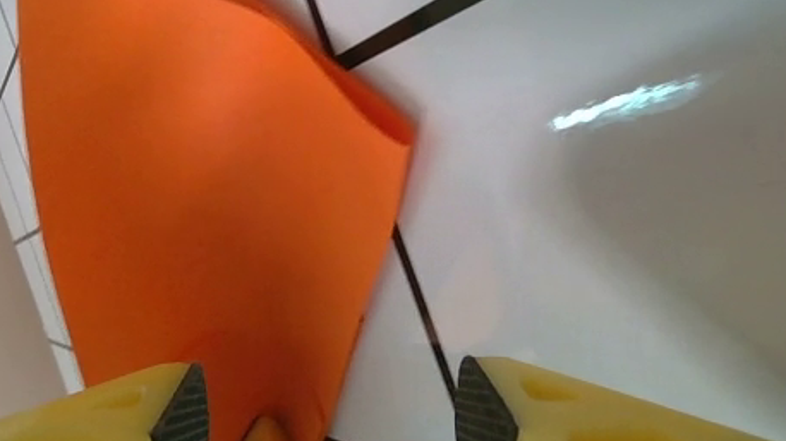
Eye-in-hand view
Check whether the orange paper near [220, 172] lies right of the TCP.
No.
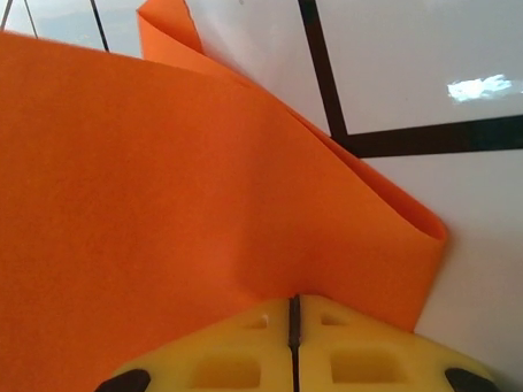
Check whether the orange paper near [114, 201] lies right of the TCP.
No.
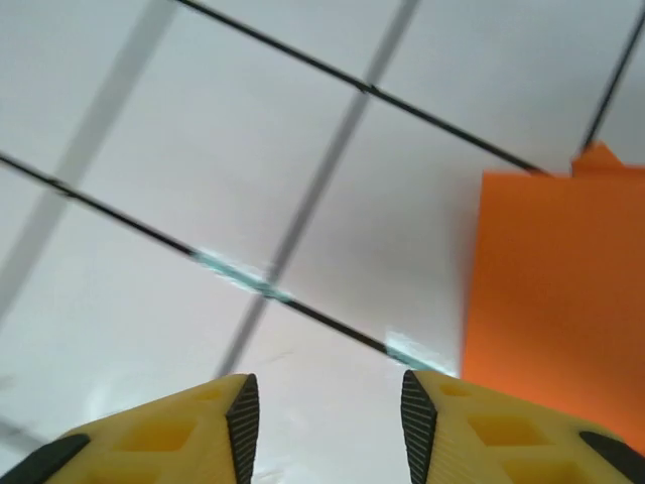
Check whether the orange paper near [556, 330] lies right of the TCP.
Yes.
